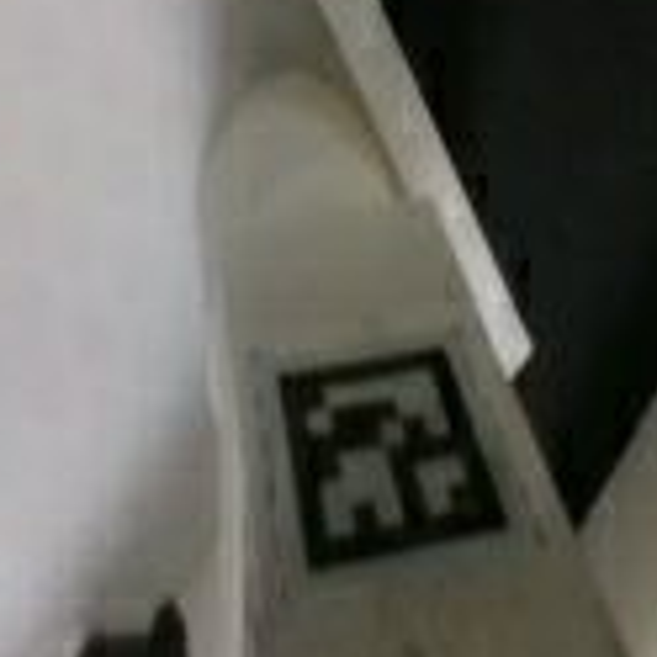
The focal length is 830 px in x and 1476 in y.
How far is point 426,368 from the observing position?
0.10m

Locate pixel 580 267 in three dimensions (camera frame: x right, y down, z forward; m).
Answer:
(0.052, -0.007, 0.169)

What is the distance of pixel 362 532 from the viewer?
0.09m

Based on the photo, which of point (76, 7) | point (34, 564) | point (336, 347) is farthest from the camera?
point (34, 564)

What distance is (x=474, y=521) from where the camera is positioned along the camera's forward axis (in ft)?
0.30

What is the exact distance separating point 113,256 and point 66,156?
1.2 centimetres

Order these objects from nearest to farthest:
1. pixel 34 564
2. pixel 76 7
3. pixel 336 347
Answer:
pixel 336 347 → pixel 76 7 → pixel 34 564

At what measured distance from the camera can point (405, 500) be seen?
0.302 feet

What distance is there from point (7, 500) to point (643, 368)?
0.420 ft

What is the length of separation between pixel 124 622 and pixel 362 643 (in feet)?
0.31

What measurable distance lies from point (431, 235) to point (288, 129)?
0.089 feet

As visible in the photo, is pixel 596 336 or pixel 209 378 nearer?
pixel 209 378

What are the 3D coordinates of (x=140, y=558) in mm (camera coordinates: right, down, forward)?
(-35, 24, 162)

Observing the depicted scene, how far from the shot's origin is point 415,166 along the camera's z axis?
0.14 metres

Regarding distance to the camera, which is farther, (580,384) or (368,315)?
(580,384)

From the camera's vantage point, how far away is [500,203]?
0.531ft

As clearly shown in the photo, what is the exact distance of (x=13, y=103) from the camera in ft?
0.45

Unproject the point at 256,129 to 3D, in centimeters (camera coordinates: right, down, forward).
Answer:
(-1.2, -1.8, 13.7)

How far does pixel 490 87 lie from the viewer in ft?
0.51

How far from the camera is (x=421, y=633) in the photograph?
0.08 metres

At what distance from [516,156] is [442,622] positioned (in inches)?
3.48

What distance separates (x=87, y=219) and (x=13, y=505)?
0.113 ft

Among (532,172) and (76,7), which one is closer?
(76,7)
